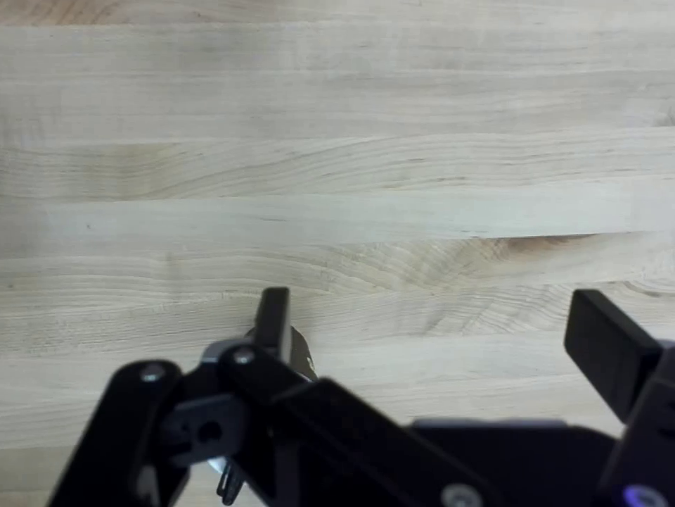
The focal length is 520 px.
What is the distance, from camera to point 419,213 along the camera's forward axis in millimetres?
419

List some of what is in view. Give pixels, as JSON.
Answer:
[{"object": "cup", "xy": [304, 356]}]

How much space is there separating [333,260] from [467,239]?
0.111 meters

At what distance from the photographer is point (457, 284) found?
0.435 meters

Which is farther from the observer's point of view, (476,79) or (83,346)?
(83,346)

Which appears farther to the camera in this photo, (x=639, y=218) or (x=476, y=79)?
(x=639, y=218)

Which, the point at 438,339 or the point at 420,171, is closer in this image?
the point at 420,171

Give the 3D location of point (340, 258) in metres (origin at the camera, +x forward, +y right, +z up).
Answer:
(0.424, 0.003, -0.004)

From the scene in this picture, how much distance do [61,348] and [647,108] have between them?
0.512 metres

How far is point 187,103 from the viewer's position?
1.269ft

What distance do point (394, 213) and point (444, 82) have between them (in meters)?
0.107

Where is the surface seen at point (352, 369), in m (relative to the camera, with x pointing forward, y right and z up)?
(0.448, 0.013, -0.101)

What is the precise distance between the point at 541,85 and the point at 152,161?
1.001ft

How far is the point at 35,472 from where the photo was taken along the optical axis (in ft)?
1.492

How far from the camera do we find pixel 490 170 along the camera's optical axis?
0.414m

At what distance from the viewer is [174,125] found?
0.390m

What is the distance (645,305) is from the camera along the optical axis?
0.450 metres

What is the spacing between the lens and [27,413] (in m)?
0.441
